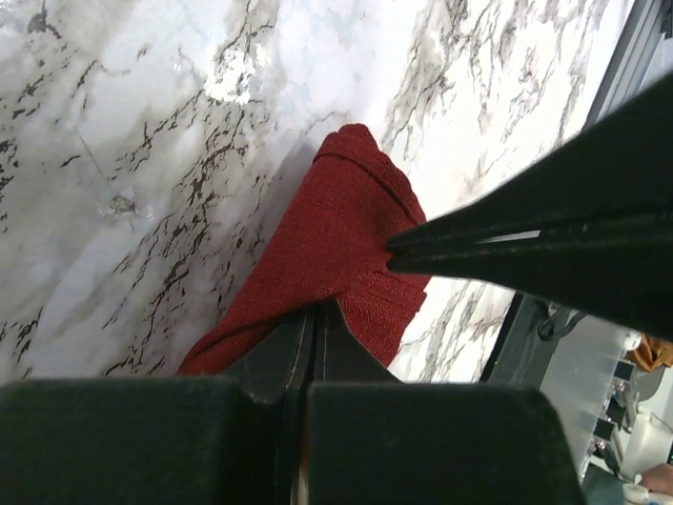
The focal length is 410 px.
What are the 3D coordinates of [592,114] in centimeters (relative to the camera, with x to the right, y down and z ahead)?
(23.5, -13.3, 37.7)

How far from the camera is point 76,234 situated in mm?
103

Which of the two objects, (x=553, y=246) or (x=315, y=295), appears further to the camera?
(x=315, y=295)

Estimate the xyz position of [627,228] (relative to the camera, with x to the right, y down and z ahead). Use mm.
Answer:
(46, -5, 64)

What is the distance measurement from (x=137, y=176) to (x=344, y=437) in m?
0.10

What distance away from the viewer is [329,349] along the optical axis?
9.5cm

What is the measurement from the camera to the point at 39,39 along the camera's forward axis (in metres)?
0.09

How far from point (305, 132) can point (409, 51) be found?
0.07 meters

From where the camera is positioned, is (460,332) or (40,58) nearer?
(40,58)

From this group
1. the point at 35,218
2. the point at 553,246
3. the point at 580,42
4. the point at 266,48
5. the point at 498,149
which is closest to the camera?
the point at 553,246

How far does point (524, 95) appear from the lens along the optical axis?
0.27m

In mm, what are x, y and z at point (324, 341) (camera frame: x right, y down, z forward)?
(-4, 21, 101)

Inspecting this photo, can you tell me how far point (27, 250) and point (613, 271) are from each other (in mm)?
122

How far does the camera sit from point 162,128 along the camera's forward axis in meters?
0.11

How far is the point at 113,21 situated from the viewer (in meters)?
0.10

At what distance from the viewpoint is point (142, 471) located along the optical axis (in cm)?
3.0

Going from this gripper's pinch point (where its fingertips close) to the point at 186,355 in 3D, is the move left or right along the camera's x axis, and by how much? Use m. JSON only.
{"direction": "left", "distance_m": 0.042}

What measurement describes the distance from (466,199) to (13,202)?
0.21 m

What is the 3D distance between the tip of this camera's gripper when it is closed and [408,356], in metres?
0.10

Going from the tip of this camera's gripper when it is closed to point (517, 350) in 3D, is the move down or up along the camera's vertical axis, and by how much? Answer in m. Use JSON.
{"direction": "down", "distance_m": 0.063}

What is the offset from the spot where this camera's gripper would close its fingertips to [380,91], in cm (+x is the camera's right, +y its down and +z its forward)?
(2.3, -8.8, 2.2)

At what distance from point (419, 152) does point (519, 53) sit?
119mm

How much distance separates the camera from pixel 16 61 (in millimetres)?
89

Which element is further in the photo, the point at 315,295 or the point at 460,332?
the point at 460,332

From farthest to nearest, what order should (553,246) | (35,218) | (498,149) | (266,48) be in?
(498,149) > (266,48) > (35,218) > (553,246)

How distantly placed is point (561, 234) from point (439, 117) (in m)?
0.14

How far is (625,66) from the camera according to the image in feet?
1.38
